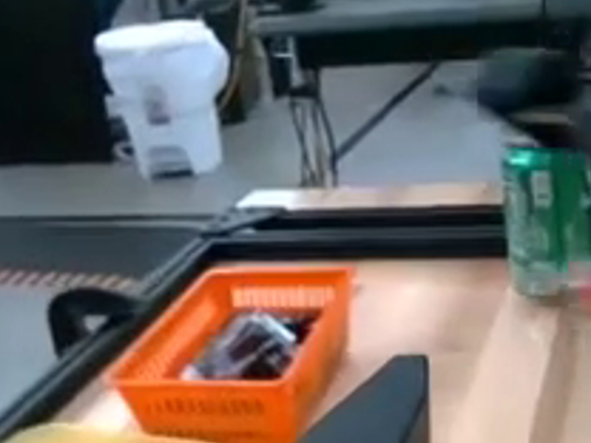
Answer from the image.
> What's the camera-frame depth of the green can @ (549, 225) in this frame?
0.63 meters
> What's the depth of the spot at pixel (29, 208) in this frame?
4.11 meters
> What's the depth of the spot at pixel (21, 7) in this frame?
4.32 meters
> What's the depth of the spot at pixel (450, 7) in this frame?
1.09 meters
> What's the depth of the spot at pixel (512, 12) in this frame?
1.05 meters
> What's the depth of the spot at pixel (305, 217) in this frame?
0.87 meters
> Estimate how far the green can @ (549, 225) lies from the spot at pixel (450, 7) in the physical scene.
0.53 meters
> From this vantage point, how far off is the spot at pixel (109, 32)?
4.04 meters
